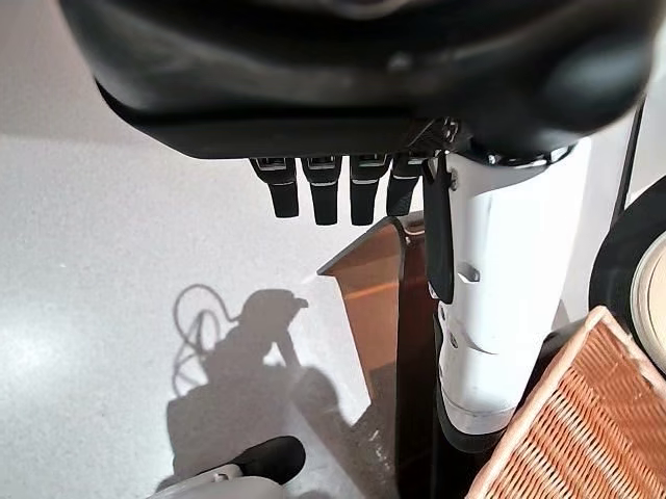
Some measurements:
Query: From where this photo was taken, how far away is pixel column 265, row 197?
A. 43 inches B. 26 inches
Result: B. 26 inches
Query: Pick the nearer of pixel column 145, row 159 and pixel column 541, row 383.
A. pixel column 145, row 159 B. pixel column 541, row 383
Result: B. pixel column 541, row 383
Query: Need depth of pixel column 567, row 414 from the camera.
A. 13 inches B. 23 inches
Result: A. 13 inches
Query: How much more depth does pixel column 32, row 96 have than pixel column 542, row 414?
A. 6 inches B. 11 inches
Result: B. 11 inches
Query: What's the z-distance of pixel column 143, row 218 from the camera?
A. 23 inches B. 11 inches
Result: A. 23 inches
